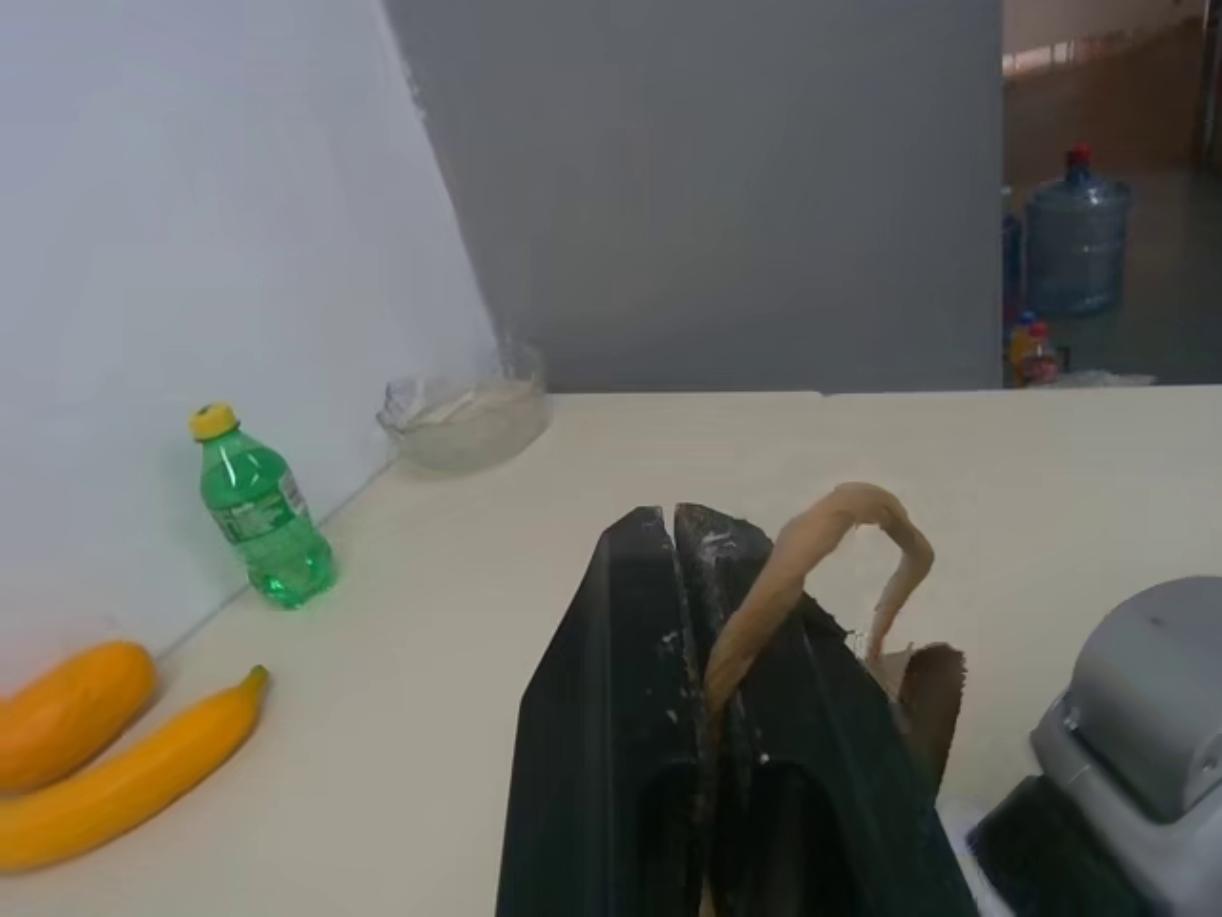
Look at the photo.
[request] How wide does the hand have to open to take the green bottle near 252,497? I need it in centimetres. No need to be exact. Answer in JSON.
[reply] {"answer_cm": 6}
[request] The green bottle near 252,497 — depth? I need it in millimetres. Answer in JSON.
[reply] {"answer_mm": 542}
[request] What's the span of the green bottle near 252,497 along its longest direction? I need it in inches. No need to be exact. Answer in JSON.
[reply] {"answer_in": 7}
